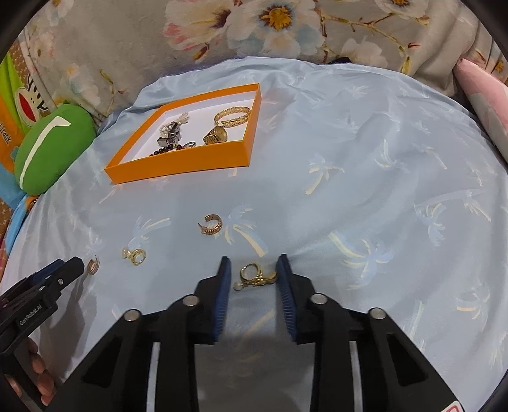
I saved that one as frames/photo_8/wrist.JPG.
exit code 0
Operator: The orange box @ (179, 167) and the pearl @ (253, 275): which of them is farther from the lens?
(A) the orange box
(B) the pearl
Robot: (A) the orange box
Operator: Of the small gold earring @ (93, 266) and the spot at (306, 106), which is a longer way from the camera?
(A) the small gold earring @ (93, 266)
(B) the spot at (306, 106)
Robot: (B) the spot at (306, 106)
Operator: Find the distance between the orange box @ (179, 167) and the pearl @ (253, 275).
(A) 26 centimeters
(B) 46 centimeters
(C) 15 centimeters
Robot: (C) 15 centimeters
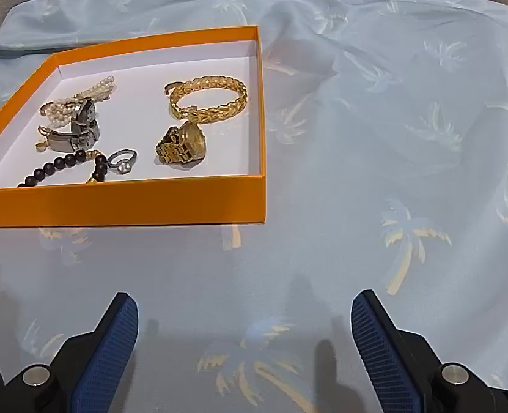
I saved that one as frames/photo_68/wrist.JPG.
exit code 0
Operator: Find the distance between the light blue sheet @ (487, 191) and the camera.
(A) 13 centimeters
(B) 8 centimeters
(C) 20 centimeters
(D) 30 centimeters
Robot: (C) 20 centimeters
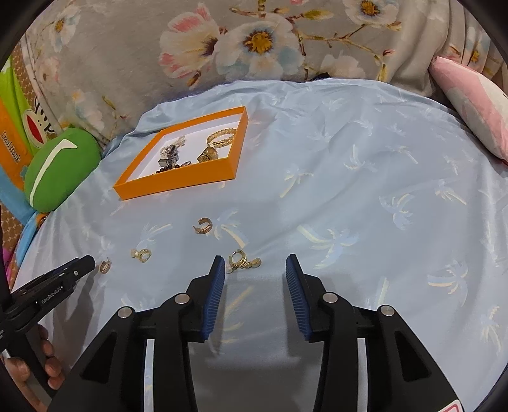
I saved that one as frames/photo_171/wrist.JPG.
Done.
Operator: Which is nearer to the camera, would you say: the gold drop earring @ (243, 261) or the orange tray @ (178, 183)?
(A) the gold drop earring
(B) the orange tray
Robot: (A) the gold drop earring
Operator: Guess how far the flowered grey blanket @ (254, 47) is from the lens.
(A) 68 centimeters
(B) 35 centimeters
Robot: (B) 35 centimeters
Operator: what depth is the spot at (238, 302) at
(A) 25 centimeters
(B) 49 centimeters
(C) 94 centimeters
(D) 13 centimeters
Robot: (D) 13 centimeters
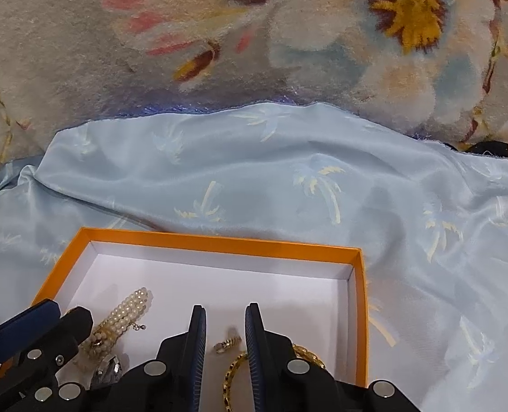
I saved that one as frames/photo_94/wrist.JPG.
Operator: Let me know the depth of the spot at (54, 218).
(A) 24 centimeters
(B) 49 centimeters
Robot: (A) 24 centimeters
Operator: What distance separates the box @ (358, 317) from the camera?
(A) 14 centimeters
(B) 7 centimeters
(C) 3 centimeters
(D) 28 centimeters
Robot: (A) 14 centimeters
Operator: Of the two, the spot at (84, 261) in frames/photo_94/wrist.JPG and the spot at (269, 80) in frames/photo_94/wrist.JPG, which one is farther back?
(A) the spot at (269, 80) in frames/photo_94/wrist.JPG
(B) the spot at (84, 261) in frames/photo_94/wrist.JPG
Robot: (A) the spot at (269, 80) in frames/photo_94/wrist.JPG
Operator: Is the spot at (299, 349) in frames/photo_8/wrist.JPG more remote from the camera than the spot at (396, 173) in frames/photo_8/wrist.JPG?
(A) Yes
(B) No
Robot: (B) No
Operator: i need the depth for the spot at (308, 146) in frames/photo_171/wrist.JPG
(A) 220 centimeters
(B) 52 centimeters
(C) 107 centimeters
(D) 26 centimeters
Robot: (D) 26 centimeters
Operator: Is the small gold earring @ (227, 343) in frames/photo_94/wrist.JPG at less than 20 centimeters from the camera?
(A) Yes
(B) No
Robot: (A) Yes
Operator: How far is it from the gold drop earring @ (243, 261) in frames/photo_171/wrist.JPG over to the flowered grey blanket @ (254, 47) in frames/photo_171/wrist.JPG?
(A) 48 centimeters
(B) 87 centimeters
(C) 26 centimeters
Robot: (A) 48 centimeters
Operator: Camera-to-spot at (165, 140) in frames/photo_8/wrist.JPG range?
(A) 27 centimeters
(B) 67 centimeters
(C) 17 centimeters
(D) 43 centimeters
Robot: (A) 27 centimeters
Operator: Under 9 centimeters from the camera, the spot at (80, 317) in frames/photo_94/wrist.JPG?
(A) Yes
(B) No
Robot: (B) No
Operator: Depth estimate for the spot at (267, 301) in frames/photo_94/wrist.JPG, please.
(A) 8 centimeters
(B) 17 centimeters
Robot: (B) 17 centimeters
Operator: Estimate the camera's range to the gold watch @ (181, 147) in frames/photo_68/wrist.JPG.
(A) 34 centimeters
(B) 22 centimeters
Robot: (B) 22 centimeters
